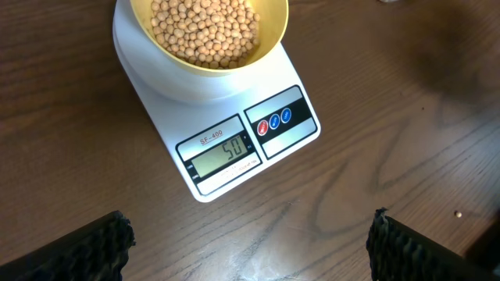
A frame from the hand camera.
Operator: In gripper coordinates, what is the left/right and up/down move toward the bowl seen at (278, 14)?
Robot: right: 2.2cm, up: 7.4cm
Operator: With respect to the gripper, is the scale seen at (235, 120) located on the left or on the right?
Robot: left
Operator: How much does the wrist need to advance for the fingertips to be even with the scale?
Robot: 15.8cm
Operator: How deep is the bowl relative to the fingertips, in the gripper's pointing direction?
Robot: 16.5cm
